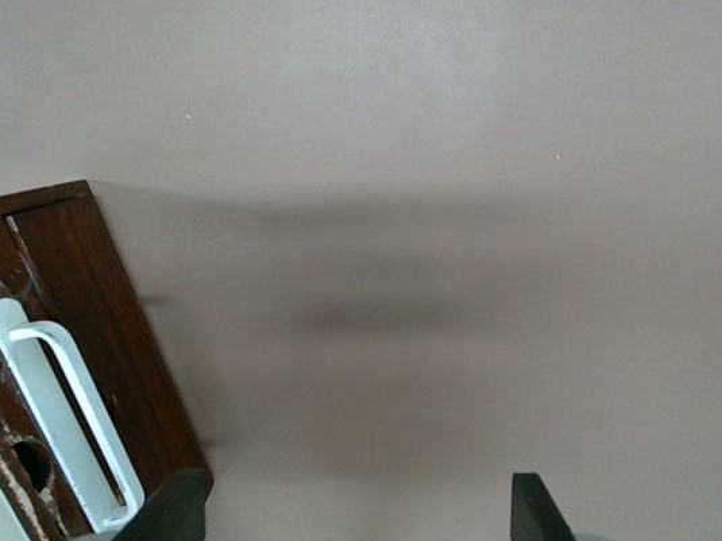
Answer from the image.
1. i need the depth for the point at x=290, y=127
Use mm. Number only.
470
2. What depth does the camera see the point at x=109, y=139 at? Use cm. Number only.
48.4
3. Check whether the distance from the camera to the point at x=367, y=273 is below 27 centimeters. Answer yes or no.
no
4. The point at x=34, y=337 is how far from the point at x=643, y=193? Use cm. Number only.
51.1
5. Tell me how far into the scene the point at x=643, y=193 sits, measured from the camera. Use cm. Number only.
46.6
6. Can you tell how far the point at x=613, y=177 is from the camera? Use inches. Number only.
18.3
